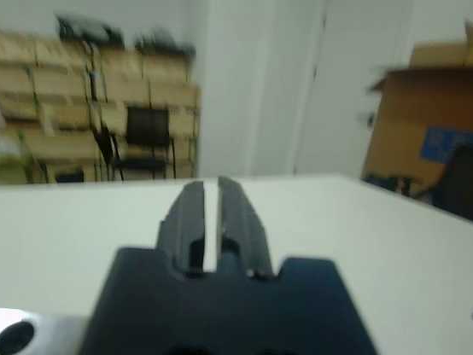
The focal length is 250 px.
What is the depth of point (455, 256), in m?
0.42
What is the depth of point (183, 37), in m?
2.80
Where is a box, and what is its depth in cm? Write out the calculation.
Position in the image: (439, 55)
Opposite edges: (411, 55), (466, 53)
Span in the image = √((466 - 411)² + (55 - 53)²) = 55 px
Actual span ≈ 30.5 cm
Distance = focal length × actual span / span in the image = 250 × 30.5 / 55 = 138.6 cm
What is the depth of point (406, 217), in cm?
59.4
